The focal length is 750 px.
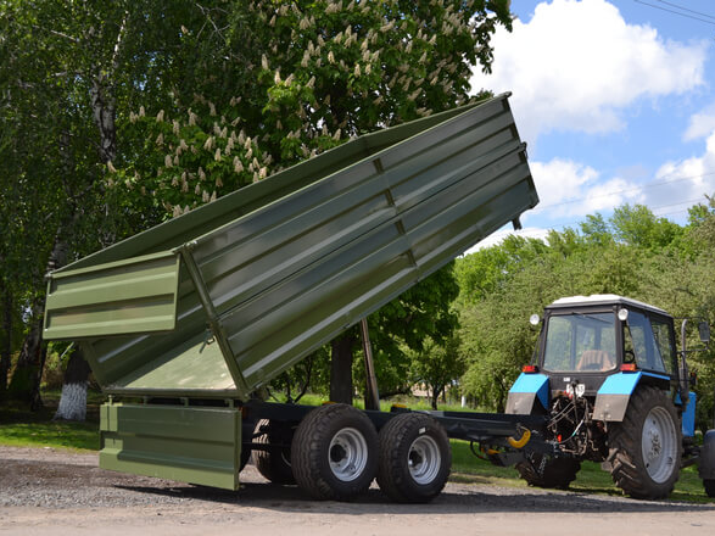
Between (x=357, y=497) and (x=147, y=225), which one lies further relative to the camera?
(x=147, y=225)

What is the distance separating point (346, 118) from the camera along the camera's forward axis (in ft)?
45.1

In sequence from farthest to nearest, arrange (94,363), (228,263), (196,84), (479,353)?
(479,353)
(196,84)
(94,363)
(228,263)

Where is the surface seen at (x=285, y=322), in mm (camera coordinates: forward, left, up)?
(6309, 601, -453)

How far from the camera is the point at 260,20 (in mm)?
12979

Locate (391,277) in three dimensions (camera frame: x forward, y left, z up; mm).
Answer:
(7327, -333, -89)

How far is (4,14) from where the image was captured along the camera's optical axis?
12.8m

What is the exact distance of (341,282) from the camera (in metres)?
6.77

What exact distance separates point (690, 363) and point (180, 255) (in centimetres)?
2145

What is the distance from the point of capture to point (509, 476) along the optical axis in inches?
489

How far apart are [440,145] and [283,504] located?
150 inches

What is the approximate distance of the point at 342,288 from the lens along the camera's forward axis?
6.79 m

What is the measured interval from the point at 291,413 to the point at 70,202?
950 centimetres

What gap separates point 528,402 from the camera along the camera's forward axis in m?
9.65

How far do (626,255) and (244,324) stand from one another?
108 feet

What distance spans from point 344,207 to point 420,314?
8993 mm

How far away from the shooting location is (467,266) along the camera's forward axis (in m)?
61.7

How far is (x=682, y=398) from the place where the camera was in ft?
34.4

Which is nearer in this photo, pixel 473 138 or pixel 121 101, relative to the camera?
pixel 473 138

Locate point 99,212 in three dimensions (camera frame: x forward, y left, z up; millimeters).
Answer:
(13557, 4619, 992)

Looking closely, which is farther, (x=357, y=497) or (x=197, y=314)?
(x=197, y=314)

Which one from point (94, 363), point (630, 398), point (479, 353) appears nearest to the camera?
point (94, 363)

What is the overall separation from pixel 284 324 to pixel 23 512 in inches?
95.0
